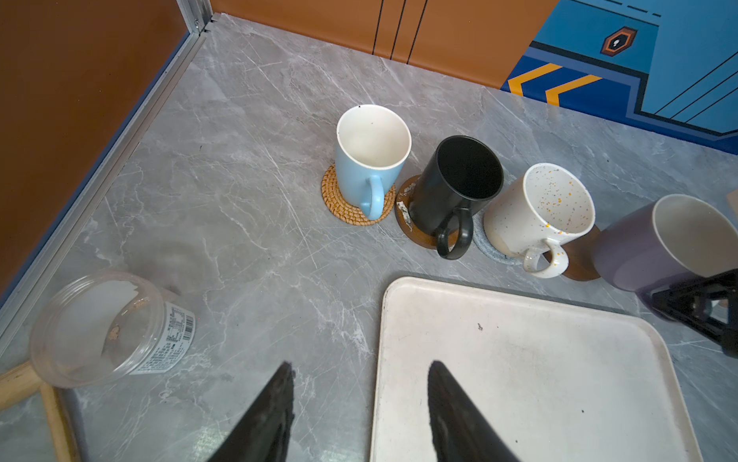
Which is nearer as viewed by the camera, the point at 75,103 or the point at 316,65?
the point at 75,103

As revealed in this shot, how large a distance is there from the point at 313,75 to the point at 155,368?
0.441 meters

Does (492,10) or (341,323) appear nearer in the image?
(341,323)

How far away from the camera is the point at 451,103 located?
0.492 meters

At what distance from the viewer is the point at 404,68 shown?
19.98 inches

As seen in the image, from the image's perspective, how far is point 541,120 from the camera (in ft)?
1.704

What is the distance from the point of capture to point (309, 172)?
381mm

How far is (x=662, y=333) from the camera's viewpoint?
384mm

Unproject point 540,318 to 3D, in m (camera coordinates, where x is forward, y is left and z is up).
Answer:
(0.355, -0.223, -0.107)

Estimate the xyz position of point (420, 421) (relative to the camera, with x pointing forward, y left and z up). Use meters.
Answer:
(0.286, -0.054, -0.188)

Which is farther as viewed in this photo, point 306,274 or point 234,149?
point 234,149

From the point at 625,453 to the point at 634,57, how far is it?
0.581m

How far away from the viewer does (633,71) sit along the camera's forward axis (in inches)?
19.74

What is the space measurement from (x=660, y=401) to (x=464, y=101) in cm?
48.8

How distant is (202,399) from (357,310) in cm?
17.5

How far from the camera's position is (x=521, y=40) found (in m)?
0.482

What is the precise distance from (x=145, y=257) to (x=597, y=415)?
55.2 cm

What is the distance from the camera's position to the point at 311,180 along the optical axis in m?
0.377

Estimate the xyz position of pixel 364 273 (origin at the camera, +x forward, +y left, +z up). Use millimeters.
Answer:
(339, 7, -50)

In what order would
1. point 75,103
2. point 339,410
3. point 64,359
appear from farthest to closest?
point 75,103
point 339,410
point 64,359

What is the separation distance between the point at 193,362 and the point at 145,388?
0.044 m

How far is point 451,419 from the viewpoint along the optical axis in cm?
7.3

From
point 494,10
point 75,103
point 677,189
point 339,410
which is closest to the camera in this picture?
point 339,410
